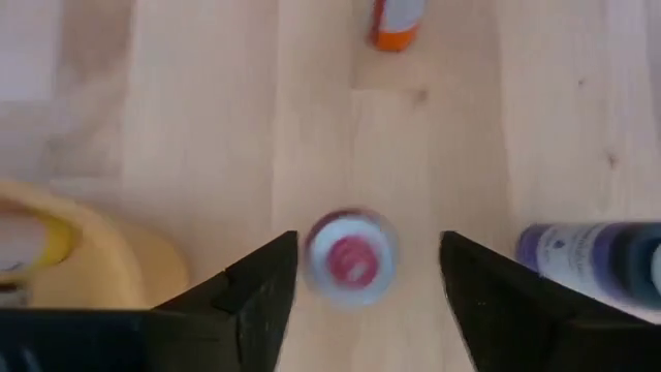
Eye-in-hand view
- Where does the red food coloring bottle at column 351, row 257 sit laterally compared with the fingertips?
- 5 millimeters to the left to line up with the red food coloring bottle at column 351, row 257.
